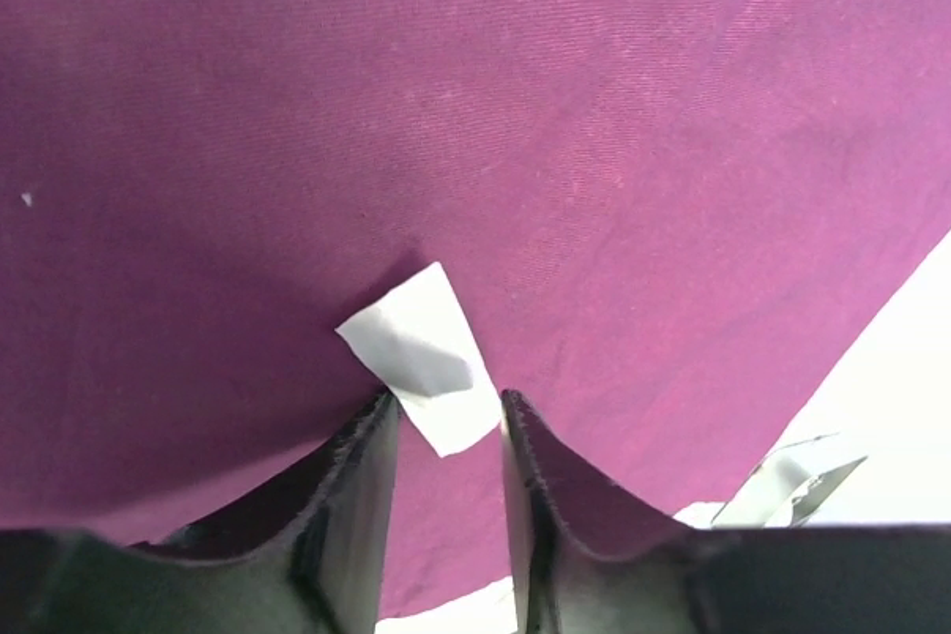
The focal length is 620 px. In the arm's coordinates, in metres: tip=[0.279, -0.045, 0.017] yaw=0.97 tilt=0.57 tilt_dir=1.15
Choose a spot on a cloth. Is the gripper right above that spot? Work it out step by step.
Cloth: at (674, 141)
Where the gripper would land: (439, 384)
Offset right in the picture ≈ 0.067 m
Offset up in the picture ≈ 0.047 m
Picture right, in the arm's axes = (cos(yaw), sin(yaw)) = (cos(0.97), sin(0.97)) = (0.565, 0.825)
Picture up, in the arm's axes = (-sin(yaw), cos(yaw)) = (-0.825, 0.565)
Move = offset right × picture right + offset up × picture up = 0.067 × (0.565, 0.825) + 0.047 × (-0.825, 0.565) = (-0.001, 0.082) m
New position = tip + move = (0.279, -0.045) + (-0.001, 0.082) = (0.278, 0.037) m
Distance to move = √((-0.001)² + 0.082²) = 0.082 m
Lined up (within 0.02 m)? 0.082 ≥ 0.02, so no
